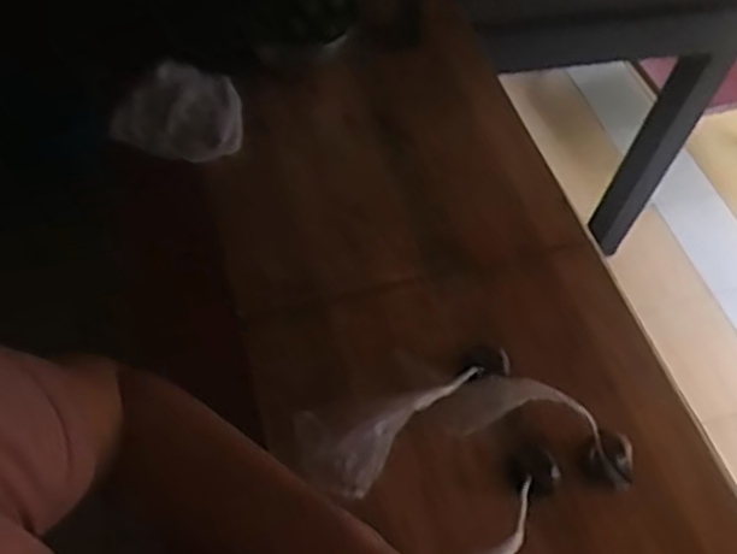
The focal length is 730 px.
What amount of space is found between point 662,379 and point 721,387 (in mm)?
1035

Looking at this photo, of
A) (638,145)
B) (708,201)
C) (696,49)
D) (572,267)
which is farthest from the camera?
(708,201)

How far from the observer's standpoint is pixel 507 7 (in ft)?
3.48

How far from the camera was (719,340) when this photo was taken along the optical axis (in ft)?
5.34

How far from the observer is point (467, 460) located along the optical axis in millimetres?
649

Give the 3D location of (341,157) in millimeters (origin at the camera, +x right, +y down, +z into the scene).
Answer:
(-32, -144, 869)

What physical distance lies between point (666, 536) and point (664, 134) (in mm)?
1028

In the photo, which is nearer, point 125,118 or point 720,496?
point 720,496

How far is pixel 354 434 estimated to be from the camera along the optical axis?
0.63m

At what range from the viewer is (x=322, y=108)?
858 mm

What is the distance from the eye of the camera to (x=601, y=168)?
2.09 m

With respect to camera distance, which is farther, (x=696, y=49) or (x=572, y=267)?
(x=696, y=49)

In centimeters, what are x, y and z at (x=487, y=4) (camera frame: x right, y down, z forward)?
(16.9, -38.8, 103.2)

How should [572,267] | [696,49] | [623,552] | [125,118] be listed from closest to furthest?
[623,552]
[572,267]
[125,118]
[696,49]

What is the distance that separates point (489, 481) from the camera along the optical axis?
0.64m

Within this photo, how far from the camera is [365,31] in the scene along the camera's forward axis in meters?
0.90

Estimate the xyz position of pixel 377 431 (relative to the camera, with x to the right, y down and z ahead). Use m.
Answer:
(0.008, 0.134, 0.628)

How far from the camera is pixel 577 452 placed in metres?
0.65

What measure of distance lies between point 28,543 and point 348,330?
1.497ft

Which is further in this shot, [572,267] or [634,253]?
[634,253]

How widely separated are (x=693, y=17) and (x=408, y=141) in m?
0.65

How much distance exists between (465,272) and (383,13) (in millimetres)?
358

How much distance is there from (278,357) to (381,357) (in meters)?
0.10
